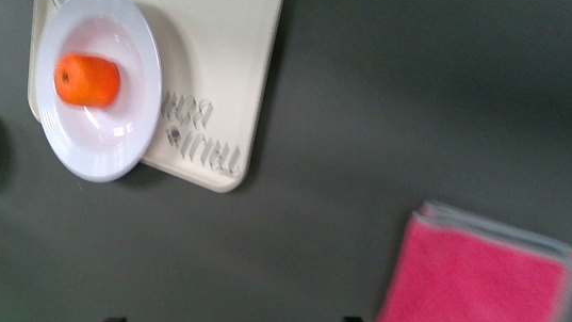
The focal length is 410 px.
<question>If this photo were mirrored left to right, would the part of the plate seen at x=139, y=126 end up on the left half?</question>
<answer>No.</answer>
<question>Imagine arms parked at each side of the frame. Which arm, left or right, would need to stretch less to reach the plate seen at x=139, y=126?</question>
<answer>Left.</answer>
